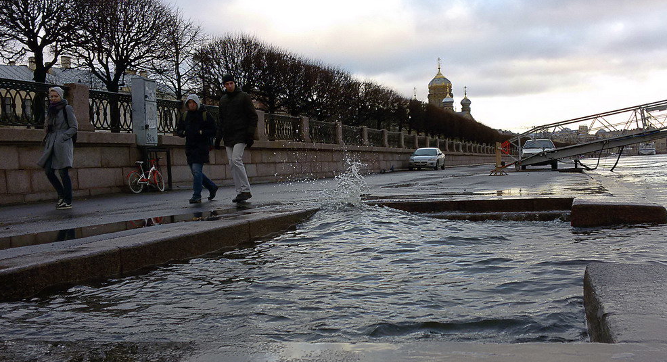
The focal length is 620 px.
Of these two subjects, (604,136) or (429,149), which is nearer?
(604,136)

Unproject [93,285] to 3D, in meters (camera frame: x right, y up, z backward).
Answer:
(-1.64, -0.71, -4.25)

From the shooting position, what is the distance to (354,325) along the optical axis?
325cm

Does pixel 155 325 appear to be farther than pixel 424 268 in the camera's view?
No

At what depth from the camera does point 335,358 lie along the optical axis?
2187 millimetres

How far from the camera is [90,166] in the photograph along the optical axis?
44.7 feet

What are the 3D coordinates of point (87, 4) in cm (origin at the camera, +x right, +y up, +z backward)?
(-1190, 855, -3006)

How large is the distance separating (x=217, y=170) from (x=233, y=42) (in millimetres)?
19480

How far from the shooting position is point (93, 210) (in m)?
9.61

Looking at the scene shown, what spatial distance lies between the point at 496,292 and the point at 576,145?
20.3 metres

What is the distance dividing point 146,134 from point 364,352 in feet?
44.3

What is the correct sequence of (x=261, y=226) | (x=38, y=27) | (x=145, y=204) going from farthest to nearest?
(x=38, y=27) → (x=145, y=204) → (x=261, y=226)

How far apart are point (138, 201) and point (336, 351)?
9712 millimetres

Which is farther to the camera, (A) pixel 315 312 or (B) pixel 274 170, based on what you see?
(B) pixel 274 170

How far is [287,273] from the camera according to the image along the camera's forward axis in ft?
15.3

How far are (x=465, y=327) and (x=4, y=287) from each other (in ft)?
9.14

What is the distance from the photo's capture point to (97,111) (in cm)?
1408

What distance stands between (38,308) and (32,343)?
114 cm

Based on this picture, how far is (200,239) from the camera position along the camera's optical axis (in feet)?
18.0

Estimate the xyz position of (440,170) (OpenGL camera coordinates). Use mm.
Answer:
(6206, 591, -36296)

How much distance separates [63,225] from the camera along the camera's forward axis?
279 inches

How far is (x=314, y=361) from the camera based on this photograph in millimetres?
2178

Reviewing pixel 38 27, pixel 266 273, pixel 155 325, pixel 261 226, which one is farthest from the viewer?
pixel 38 27
